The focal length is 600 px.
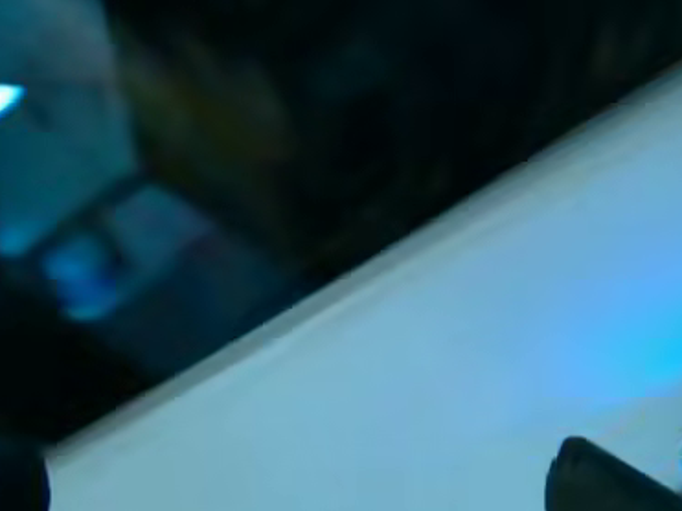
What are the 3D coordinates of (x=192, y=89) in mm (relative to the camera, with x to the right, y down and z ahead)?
(-154, -172, 607)

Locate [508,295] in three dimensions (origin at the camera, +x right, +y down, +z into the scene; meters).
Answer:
(0.169, 0.040, 0.625)

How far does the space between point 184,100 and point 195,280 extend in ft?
0.633

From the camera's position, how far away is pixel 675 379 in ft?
2.125

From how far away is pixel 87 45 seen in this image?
595 millimetres

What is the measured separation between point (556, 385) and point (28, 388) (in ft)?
1.954

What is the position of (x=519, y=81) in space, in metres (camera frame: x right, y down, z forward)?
(0.178, -0.175, 0.615)

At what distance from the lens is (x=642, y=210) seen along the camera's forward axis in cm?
60.7

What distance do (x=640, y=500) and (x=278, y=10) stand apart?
1.957 feet

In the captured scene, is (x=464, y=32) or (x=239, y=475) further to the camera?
(x=239, y=475)

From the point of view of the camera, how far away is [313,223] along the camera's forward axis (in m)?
0.640

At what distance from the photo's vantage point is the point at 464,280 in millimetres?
620

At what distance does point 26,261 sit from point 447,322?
465mm

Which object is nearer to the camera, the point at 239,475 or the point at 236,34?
the point at 236,34

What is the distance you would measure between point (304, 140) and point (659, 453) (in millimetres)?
507

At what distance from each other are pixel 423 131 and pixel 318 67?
0.125 meters

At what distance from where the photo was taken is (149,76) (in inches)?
23.75

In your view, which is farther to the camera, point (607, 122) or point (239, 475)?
point (239, 475)

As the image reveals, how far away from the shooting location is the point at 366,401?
648 mm

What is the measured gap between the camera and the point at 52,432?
2.262 ft

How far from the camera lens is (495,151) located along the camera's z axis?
2.061 feet
